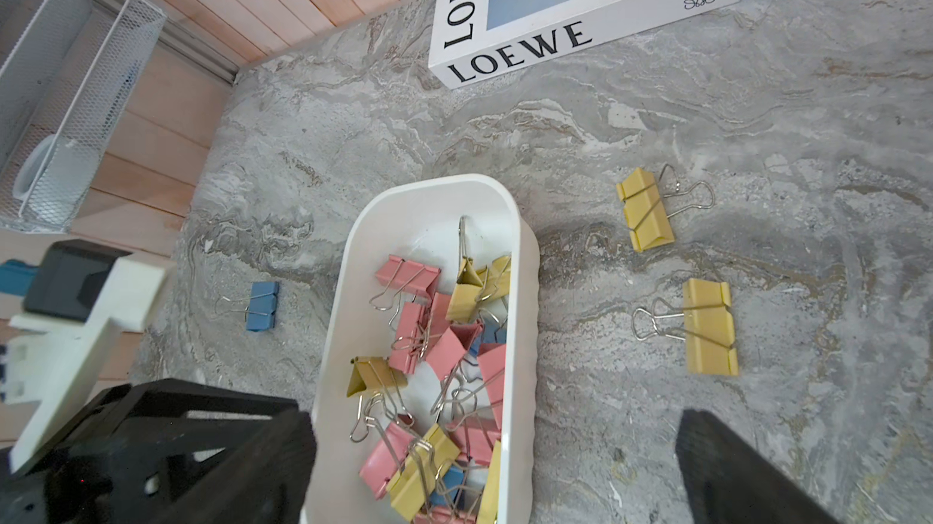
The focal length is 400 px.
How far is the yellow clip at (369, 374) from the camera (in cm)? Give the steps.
True size ≈ 3.9 cm
Opposite edges: (350, 377), (398, 371)
Size in pixels = √((398 - 350)² + (377 - 371)²) = 48 px
Distance = focal length · true size / size in pixels = 400 · 3.9 / 48 = 32.5 cm
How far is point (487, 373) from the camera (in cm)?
27.0
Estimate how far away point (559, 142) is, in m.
0.349
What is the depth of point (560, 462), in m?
0.266
